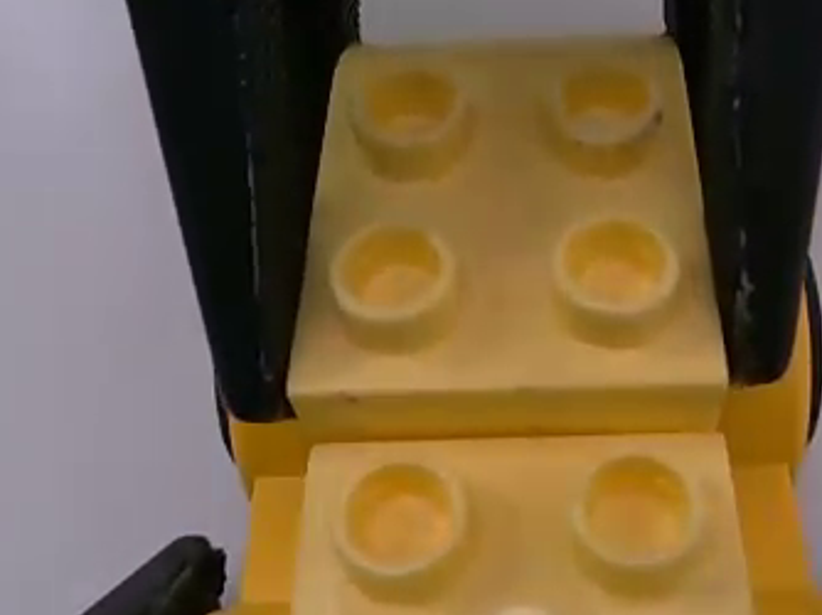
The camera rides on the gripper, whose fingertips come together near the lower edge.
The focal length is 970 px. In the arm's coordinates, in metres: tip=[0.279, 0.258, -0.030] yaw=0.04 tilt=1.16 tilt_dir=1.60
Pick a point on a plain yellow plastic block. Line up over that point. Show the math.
Plain yellow plastic block: at (508, 281)
Going straight down, the gripper lands at: (536, 591)
Gap right in the image ≈ -0.003 m
Gap up in the image ≈ 0.011 m
Image right, in the arm's axes = (cos(yaw), sin(yaw)) = (cos(0.04), sin(0.04)) = (0.999, 0.040)
Image up, in the arm's axes = (-sin(yaw), cos(yaw)) = (-0.040, 0.999)
Move = gap right × image right + gap up × image up = -0.003 × (0.999, 0.040) + 0.011 × (-0.040, 0.999) = (-0.003, 0.011) m
Goal = tip + move = (0.279, 0.258) + (-0.003, 0.011) = (0.276, 0.269) m
Length of the move = √((-0.003)² + 0.011²) = 0.011 m
Lined up before moving (within 0.02 m)? 0.011 < 0.02, so yes
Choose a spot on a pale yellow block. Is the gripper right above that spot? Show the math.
Pale yellow block: at (495, 594)
Going straight down, the gripper lands at: (536, 591)
Gap right in the image ≈ -0.004 m
Gap up in the image ≈ -0.013 m
Image right, in the arm's axes = (cos(yaw), sin(yaw)) = (cos(0.04), sin(0.04)) = (0.999, 0.040)
Image up, in the arm's axes = (-sin(yaw), cos(yaw)) = (-0.040, 0.999)
Move = gap right × image right + gap up × image up = -0.004 × (0.999, 0.040) + (-0.013) × (-0.040, 0.999) = (-0.003, -0.013) m
Goal = tip + move = (0.279, 0.258) + (-0.003, -0.013) = (0.276, 0.245) m
Length of the move = √((-0.003)² + (-0.013)²) = 0.013 m
Lined up (within 0.02 m)? 0.013 < 0.02, so yes
